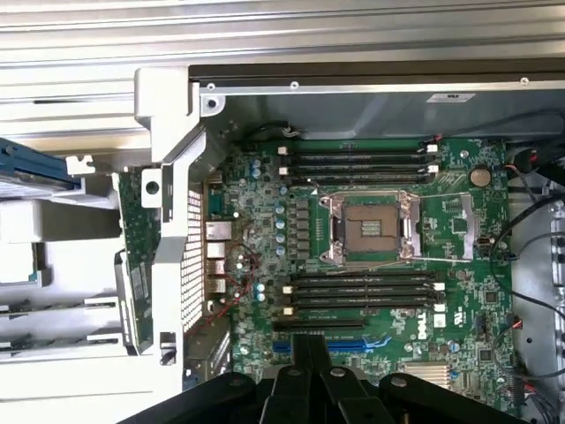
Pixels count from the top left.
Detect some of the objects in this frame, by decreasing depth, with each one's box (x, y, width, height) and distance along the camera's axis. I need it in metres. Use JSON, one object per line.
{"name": "green expansion card", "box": [208, 139, 309, 275], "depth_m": 0.352}
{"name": "blue plastic part", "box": [273, 336, 119, 17], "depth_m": 0.342}
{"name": "black cable", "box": [241, 120, 52, 21], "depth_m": 0.313}
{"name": "green expansion card", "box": [113, 168, 48, 187], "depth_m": 0.309}
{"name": "black cable", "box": [440, 109, 125, 30], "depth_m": 0.271}
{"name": "blue plastic part", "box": [0, 138, 80, 51], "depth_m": 0.257}

